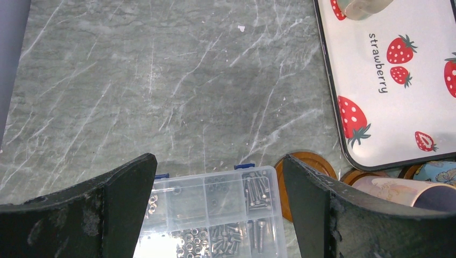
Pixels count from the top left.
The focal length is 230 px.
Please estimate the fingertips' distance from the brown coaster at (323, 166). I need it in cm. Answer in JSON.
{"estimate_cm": 26.5}
